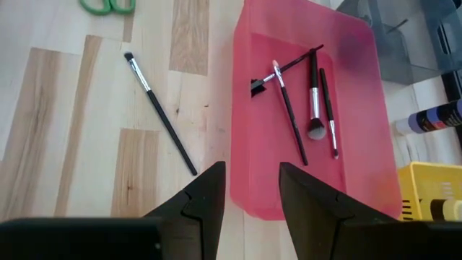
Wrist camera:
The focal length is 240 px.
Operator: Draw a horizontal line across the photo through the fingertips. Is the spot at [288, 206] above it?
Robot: No.
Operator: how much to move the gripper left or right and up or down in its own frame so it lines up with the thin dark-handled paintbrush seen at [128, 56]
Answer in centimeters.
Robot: Go 12.2 cm to the left and 4.2 cm up.
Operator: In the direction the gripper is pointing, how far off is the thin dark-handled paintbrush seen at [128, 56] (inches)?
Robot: Roughly 6.7 in.
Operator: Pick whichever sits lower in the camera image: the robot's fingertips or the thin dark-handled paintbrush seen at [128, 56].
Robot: The robot's fingertips are lower in the camera image.
